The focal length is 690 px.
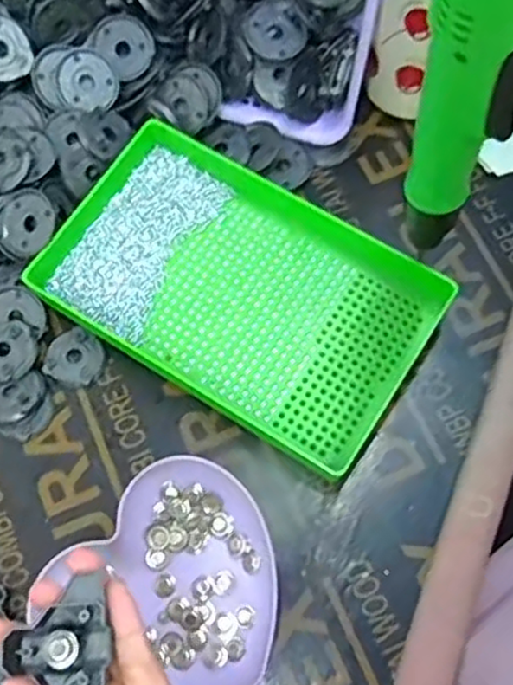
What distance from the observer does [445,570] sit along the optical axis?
0.406 meters

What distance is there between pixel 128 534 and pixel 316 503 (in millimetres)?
120

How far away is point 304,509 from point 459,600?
4.24 inches

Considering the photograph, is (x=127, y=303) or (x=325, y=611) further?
(x=127, y=303)

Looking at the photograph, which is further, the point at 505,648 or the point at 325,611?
the point at 325,611

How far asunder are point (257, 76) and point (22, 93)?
0.169 meters

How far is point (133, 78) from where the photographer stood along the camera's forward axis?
20.26 inches

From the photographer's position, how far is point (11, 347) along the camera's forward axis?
0.468 m

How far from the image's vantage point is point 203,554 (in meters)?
0.419

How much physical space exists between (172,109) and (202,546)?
0.305 meters

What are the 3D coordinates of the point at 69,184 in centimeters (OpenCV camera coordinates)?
(-12.9, -10.7, 49.1)

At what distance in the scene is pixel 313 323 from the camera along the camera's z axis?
46.4 centimetres

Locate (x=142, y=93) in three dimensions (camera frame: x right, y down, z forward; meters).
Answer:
(-0.080, -0.173, 0.501)

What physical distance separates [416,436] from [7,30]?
0.386m

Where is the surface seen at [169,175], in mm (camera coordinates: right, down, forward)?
(-61, -117, 503)

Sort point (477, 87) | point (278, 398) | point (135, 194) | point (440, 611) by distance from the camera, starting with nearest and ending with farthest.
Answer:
point (477, 87), point (440, 611), point (278, 398), point (135, 194)

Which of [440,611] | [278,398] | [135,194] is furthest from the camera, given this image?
[135,194]

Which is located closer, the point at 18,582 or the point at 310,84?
the point at 18,582

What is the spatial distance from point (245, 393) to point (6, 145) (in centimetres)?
23.3

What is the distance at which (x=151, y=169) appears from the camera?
504mm

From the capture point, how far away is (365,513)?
425mm

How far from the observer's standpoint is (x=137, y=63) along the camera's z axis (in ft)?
1.694

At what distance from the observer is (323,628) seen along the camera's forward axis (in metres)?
0.400
